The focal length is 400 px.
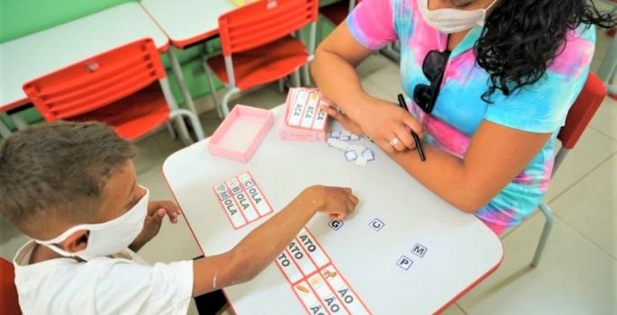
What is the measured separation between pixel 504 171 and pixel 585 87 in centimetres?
43

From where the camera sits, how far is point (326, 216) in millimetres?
982

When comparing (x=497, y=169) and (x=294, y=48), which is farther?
(x=294, y=48)

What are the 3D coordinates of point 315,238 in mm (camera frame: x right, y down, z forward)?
(17, 194, 946)

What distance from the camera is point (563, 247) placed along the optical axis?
1.85 metres

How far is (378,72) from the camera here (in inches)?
115

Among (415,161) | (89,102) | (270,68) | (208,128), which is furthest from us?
(208,128)

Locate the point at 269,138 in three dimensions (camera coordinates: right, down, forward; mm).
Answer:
(-113, -57, 1164)

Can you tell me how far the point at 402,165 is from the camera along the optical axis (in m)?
1.02

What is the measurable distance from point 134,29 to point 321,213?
1.52 m

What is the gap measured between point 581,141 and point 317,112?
1.95m

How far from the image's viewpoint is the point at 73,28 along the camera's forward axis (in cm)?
200

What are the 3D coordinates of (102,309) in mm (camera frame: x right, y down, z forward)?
(-385, 283, 744)

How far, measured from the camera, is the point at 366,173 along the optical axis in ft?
3.50

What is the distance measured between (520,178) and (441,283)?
1.50 feet

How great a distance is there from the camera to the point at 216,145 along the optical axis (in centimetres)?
112

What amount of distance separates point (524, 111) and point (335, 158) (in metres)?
0.48

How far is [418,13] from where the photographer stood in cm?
104

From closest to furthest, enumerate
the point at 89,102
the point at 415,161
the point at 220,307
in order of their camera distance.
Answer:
the point at 415,161
the point at 220,307
the point at 89,102

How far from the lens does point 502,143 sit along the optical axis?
860 millimetres

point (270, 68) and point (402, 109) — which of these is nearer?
point (402, 109)

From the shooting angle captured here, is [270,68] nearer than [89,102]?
No

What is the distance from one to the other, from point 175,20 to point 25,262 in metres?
1.44
